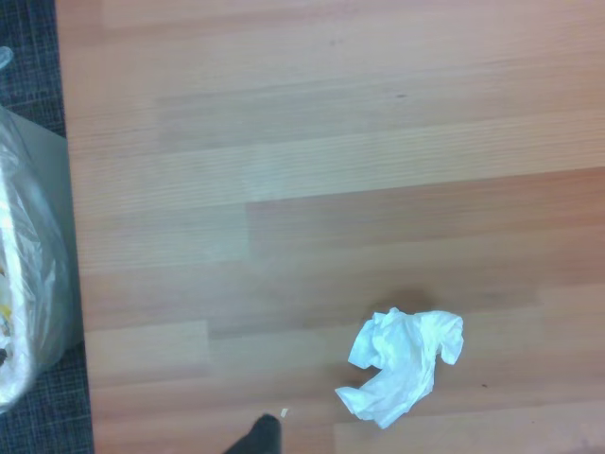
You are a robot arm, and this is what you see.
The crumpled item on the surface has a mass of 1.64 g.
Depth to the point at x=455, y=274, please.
402 millimetres
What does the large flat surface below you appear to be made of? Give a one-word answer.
Wood
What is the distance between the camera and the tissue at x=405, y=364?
374 millimetres
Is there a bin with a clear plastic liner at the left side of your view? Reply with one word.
Yes
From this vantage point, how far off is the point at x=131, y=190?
404 millimetres
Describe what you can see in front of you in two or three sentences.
I'm looking down at a wood-grain surface with a crumpled white tissue lying towards the lower right. At the left edge, part of a white container lined with clear plastic stands on a dark textured floor. A dark shape, probably part of my gripper, pokes in at the bottom edge.
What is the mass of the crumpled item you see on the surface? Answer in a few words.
1.64 g
